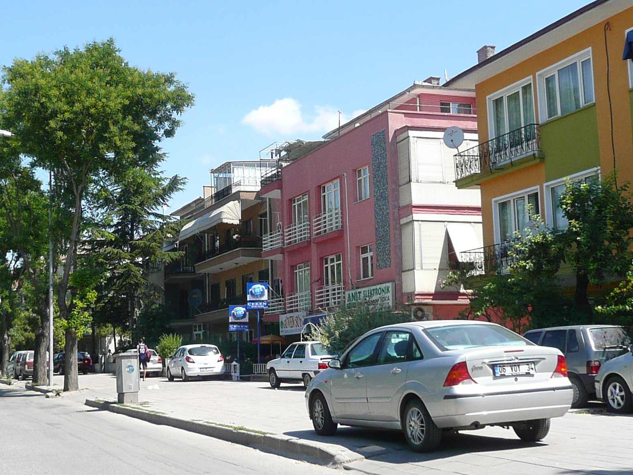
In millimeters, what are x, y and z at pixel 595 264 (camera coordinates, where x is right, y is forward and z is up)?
(6651, 22014, -622)

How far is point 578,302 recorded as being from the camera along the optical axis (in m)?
23.7

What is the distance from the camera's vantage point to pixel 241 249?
1945 inches

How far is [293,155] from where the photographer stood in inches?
2069

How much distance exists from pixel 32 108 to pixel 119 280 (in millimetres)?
25368

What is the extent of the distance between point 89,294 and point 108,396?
611 centimetres

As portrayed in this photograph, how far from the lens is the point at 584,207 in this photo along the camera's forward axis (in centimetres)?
2257

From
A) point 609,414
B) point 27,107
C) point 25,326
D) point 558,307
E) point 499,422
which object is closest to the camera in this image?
point 499,422

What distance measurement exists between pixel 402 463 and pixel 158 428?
8131 mm

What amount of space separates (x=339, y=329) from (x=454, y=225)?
7.56 m

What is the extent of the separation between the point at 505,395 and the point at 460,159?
70.4ft

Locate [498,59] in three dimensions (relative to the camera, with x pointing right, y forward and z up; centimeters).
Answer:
(570, 2849, 563)

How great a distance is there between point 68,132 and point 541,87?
52.5 ft

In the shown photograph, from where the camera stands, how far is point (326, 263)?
1649 inches

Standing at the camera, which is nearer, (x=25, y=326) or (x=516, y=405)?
(x=516, y=405)

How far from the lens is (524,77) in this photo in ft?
92.8

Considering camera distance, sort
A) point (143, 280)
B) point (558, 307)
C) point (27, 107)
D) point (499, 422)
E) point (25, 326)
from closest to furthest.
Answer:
point (499, 422)
point (558, 307)
point (27, 107)
point (143, 280)
point (25, 326)

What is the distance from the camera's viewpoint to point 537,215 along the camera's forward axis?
25.9 metres

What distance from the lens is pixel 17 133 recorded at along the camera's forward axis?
107 feet

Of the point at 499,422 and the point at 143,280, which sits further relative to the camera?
the point at 143,280

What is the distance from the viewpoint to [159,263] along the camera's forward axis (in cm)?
6214

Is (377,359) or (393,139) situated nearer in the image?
(377,359)

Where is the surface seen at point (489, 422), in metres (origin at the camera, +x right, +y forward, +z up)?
(1.99, 10.62, -2.14)
